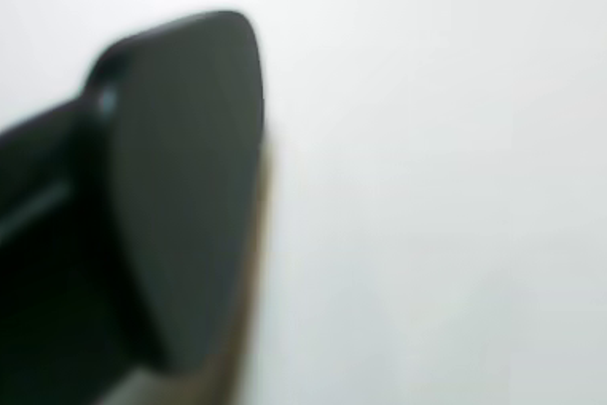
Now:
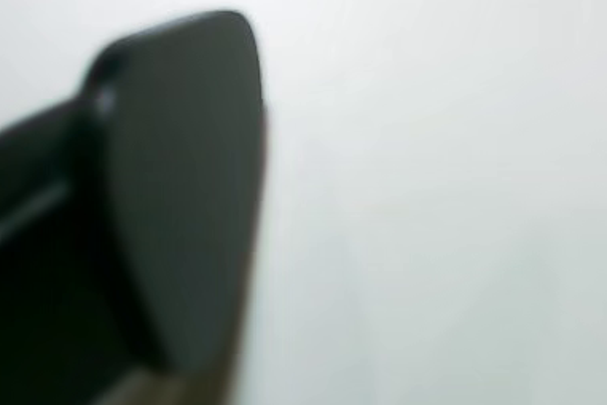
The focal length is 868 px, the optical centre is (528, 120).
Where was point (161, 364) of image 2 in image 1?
on the gripper
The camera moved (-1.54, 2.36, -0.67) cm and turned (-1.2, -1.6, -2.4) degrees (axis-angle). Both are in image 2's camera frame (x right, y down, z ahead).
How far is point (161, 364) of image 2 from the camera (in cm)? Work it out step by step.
Same point in image 1: it moves with the camera, so can't triangulate
Depth by eye ≈ 8.1 cm
